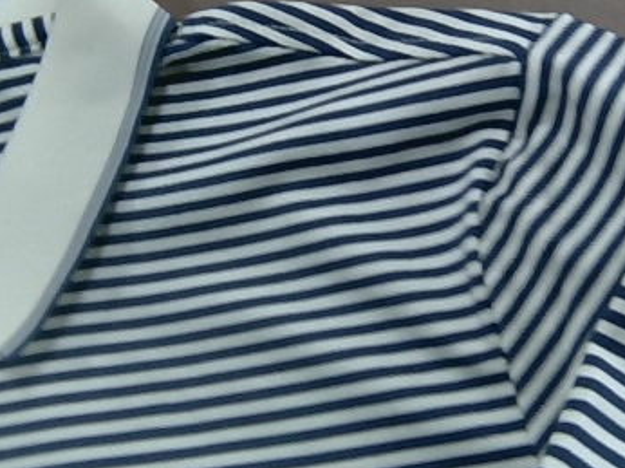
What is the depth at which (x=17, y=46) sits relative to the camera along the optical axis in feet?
0.91

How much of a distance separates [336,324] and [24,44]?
140 mm

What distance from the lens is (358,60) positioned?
23.7 centimetres

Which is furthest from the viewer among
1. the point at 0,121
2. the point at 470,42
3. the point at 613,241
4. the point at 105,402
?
the point at 0,121

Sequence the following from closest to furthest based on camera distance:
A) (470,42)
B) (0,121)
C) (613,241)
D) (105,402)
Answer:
(613,241) → (470,42) → (105,402) → (0,121)

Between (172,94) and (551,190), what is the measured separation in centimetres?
12.2

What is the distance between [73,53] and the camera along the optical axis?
0.873ft

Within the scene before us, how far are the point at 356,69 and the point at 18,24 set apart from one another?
11.7cm

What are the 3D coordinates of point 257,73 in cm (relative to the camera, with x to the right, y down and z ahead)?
(-1.6, -4.8, 25.0)

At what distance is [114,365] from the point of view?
0.25 meters

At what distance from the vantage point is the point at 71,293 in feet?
0.85

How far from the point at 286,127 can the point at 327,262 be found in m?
0.04

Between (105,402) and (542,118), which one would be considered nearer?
(542,118)

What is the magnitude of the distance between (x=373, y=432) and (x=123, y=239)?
9.6cm

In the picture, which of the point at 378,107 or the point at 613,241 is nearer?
the point at 613,241

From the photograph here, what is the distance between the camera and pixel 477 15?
22.5 centimetres

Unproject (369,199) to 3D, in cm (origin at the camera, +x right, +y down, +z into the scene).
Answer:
(1.6, -0.9, 22.9)

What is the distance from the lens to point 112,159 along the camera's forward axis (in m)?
0.26

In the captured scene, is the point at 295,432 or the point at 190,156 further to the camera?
the point at 190,156

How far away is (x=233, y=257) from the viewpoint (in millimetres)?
243

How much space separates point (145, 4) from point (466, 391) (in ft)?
0.50

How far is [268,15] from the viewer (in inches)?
9.77

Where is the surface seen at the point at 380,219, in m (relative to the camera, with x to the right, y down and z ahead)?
(0.018, -0.004, 0.226)
